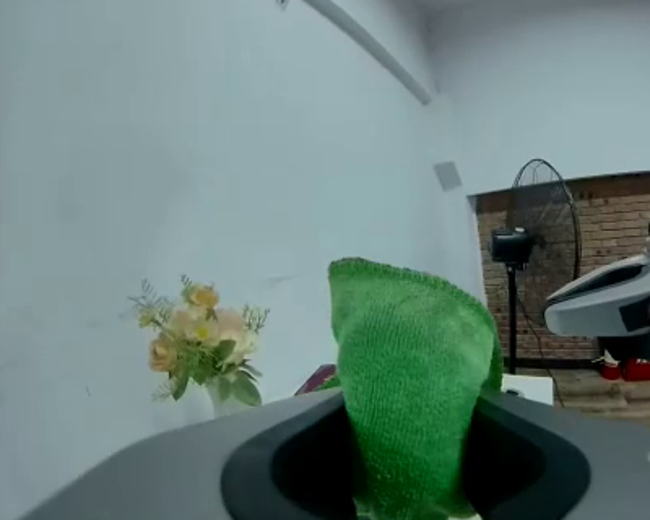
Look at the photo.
In this photo, does the green cloth @ x=410, y=381 lie less than 37 mm from the point the shot was taken from? -> Nope
The point at x=593, y=306 vs the point at x=424, y=132: is the first one farther from the camera? -> Nope
Check: the point at x=392, y=173 nearer than 600 mm to camera? -> Nope
Is distance camera to the point at x=563, y=351 smaller than 600 mm? -> Nope
At what distance from the camera does the point at x=590, y=189 appear, in mm? No need to be exact. -> 975 mm
Depth of the point at x=463, y=69 from the viewer, in mm? No need to be exact. -> 1376 mm
How far does the point at x=579, y=317 lie from the point of view of this shot, in mm? No need to be exact. -> 105 mm
